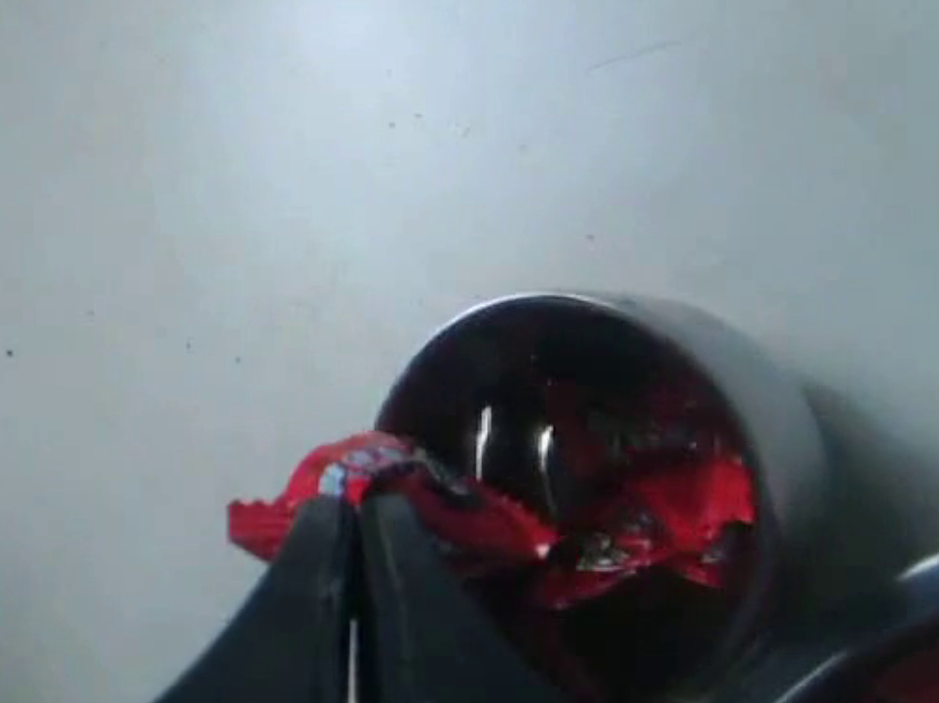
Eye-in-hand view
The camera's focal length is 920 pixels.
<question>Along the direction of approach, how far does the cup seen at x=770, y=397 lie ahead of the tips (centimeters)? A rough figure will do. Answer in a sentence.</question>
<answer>Counting only the direction the gripper points, the cup seen at x=770, y=397 is ahead of the jaw tips by 4 centimeters.</answer>
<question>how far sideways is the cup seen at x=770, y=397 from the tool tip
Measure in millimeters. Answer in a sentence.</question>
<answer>With respect to the gripper tips, the lateral displacement of the cup seen at x=770, y=397 is 68 millimeters right.</answer>
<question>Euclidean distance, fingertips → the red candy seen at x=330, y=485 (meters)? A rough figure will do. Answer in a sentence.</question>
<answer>The separation between the fingertips and the red candy seen at x=330, y=485 measures 0.01 meters.</answer>
